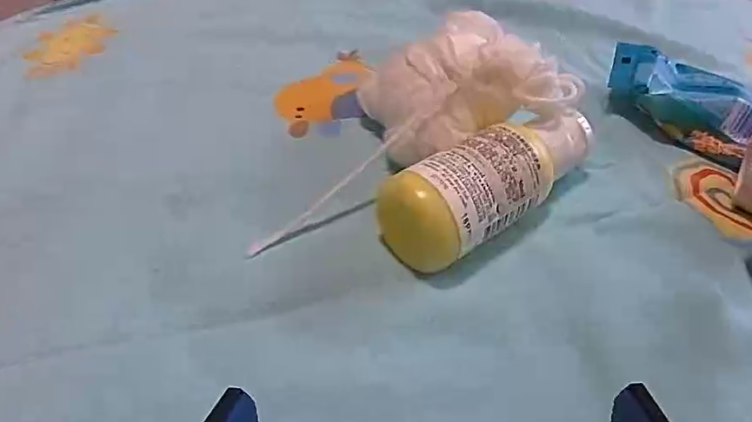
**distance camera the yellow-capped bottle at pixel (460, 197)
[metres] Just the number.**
0.147

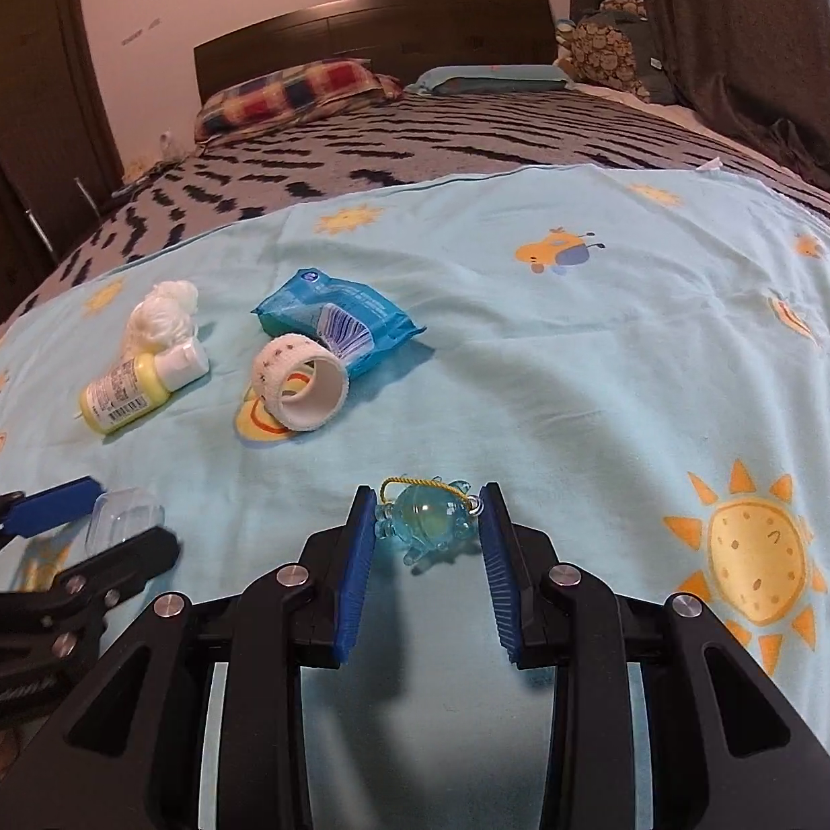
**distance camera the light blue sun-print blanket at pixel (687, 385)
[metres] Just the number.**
0.141

